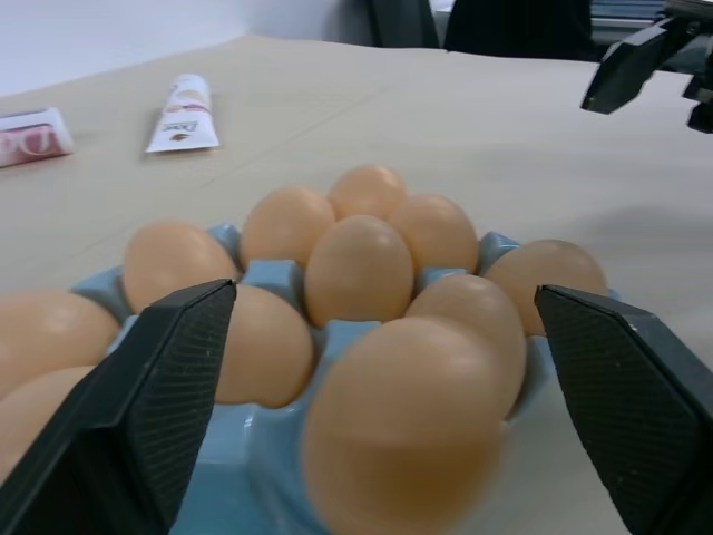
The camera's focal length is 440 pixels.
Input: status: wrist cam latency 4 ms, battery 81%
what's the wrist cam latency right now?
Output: 4 ms
Input: how far the point located at 401,435 from the surface at 408,397
(in metres) Number only.
Output: 0.008
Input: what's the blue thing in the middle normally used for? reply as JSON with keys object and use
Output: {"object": "blue egg tray", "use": "holding eggs in separate cups so they don't roll or break"}
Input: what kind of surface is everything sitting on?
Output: A pale, smooth tabletop.
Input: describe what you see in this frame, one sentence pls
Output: Two black gripper fingers frame a bunch of brown eggs in a blue holder, with two small white and pink tube-like items further back.
